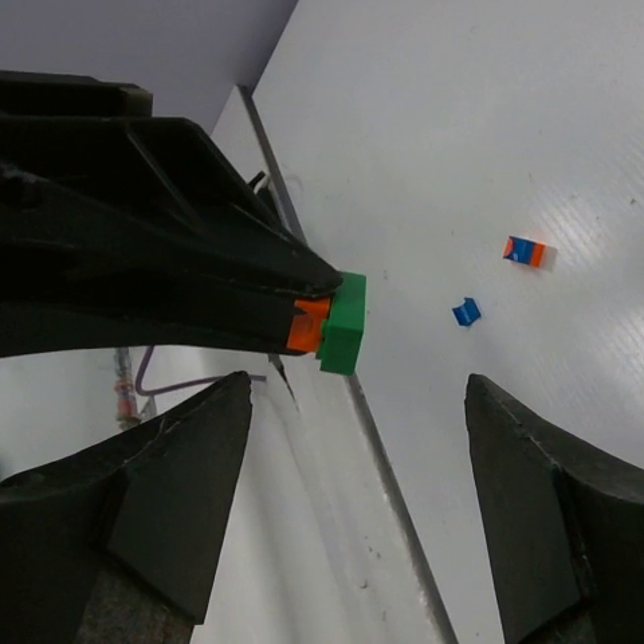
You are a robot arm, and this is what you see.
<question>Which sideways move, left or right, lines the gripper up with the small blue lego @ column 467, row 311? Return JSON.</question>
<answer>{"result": "right"}</answer>
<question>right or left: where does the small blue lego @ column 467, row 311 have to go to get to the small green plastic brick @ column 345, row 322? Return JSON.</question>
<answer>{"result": "left"}</answer>
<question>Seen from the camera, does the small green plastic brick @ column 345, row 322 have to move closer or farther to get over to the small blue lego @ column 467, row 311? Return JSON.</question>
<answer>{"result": "farther"}</answer>
